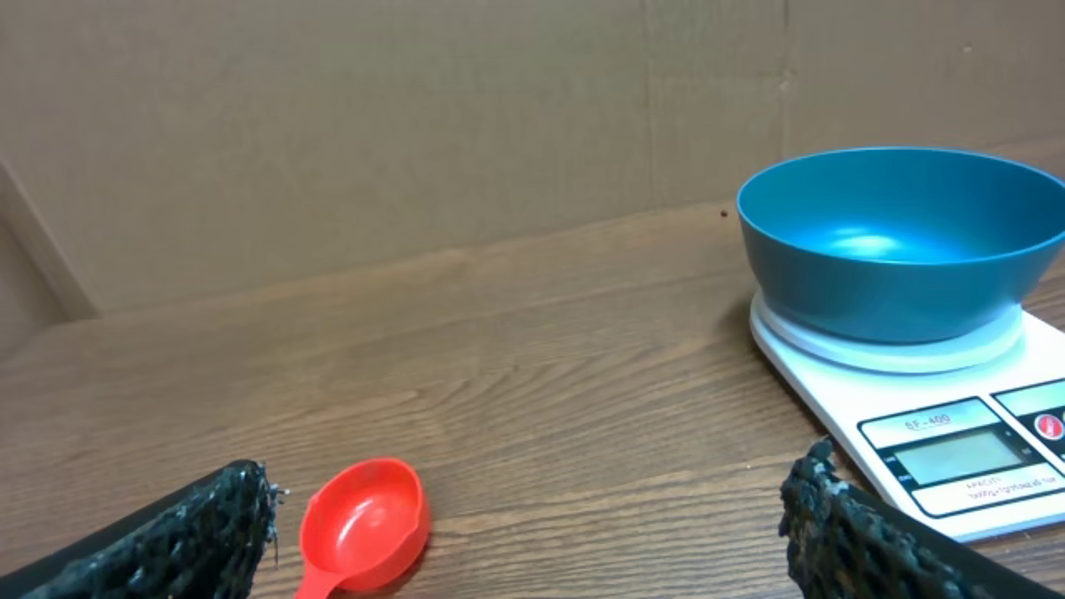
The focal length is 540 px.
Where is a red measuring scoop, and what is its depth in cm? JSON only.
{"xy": [363, 531], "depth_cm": 28.3}
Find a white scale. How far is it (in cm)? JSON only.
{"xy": [941, 413], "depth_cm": 27.5}
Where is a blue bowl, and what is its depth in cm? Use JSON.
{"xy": [904, 238], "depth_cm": 37.3}
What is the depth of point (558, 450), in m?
0.327
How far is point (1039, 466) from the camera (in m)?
0.247
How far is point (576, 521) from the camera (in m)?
0.282
